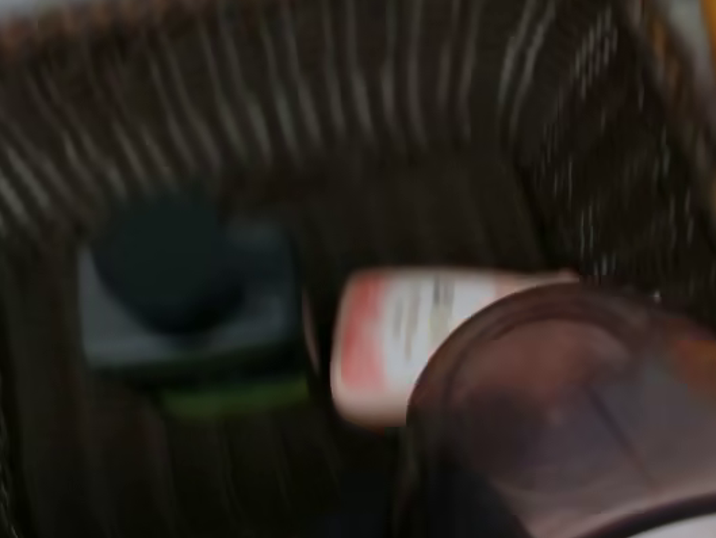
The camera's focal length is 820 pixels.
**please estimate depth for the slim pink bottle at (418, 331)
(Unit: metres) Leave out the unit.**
0.283

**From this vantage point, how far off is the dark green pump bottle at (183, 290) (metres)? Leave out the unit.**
0.214

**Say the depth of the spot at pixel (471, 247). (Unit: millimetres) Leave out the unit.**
341

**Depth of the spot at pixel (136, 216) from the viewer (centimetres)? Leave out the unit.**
22.1

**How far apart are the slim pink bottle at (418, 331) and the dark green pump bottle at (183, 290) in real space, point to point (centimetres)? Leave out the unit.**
9.7

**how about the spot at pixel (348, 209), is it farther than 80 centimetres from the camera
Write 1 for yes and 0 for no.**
0

